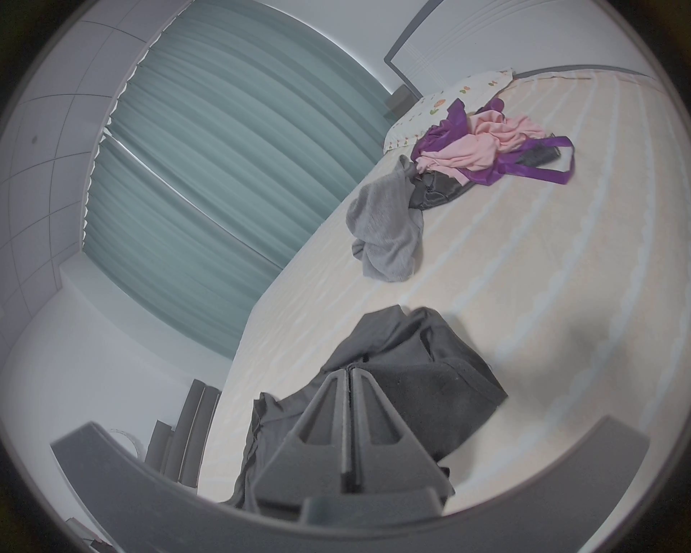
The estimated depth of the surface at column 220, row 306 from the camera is one hundred seventy-seven centimetres.
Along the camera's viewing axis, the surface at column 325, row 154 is one hundred twenty-five centimetres out.
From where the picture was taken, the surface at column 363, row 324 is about twenty-eight centimetres away.
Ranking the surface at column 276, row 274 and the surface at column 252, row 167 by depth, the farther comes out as the surface at column 276, row 274.
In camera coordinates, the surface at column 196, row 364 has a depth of one hundred eighty centimetres.
